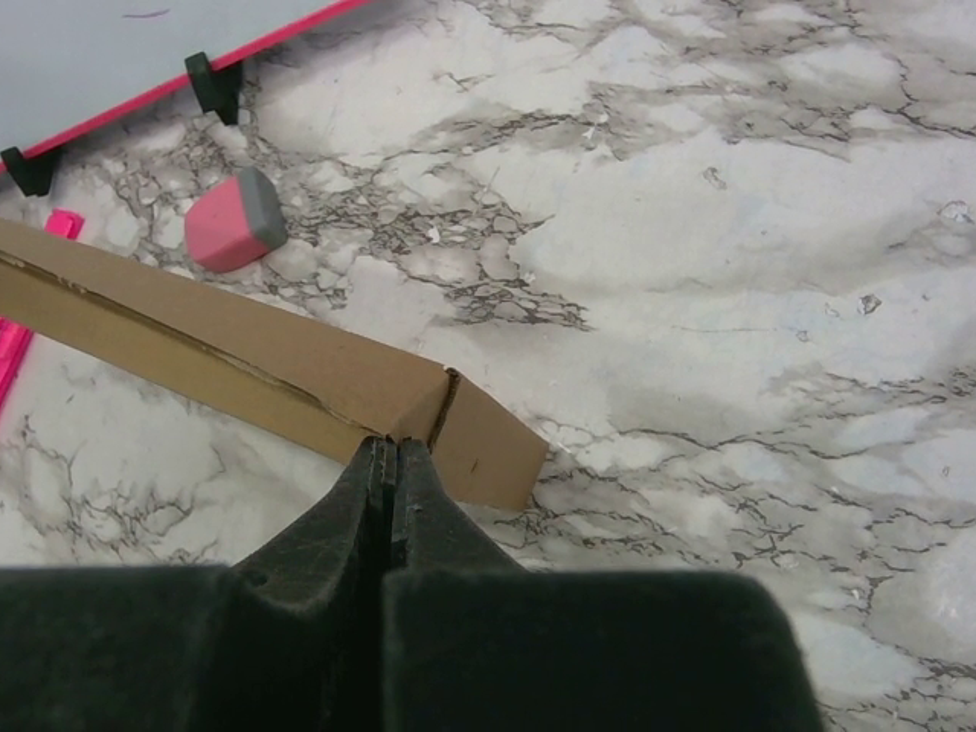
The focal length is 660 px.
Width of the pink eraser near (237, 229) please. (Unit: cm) About 6 cm.
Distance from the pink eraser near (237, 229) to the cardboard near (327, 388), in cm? About 22 cm.
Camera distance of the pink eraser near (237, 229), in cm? About 35 cm.
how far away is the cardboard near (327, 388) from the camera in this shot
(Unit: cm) About 16 cm.
